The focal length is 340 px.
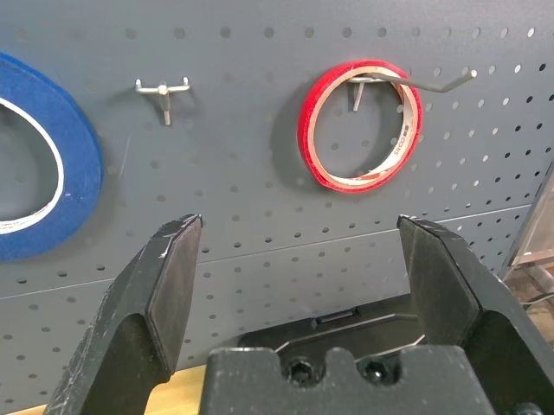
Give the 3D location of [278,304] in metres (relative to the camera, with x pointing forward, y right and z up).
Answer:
(0.314, 0.004, -0.090)

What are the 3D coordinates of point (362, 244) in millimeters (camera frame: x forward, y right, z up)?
(308, 79, -35)

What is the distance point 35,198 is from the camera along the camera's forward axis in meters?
0.205

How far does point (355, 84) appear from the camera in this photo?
0.753ft

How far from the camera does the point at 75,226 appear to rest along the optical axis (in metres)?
0.210

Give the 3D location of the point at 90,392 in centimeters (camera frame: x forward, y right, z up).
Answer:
(5.9, -3.2, -3.2)

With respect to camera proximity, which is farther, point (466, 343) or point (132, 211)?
point (132, 211)

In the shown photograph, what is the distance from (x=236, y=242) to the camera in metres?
0.267

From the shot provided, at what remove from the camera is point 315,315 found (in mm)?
337

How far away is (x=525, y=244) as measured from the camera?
391 mm

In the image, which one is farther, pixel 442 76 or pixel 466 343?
pixel 442 76

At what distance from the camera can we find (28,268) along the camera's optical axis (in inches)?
8.96

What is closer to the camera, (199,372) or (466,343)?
(466,343)

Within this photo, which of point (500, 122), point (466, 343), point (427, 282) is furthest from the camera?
point (500, 122)

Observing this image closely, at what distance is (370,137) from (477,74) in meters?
0.094

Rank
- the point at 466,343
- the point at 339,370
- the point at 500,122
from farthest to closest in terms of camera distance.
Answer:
the point at 500,122
the point at 466,343
the point at 339,370

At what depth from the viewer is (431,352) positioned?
0.200 feet

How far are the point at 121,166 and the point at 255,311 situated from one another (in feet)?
0.567

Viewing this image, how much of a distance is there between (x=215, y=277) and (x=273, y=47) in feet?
0.572

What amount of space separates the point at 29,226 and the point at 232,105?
0.141 metres

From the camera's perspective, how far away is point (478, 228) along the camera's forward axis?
34.7 cm

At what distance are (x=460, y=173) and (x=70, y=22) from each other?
304mm

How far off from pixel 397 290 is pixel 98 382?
33.9 centimetres
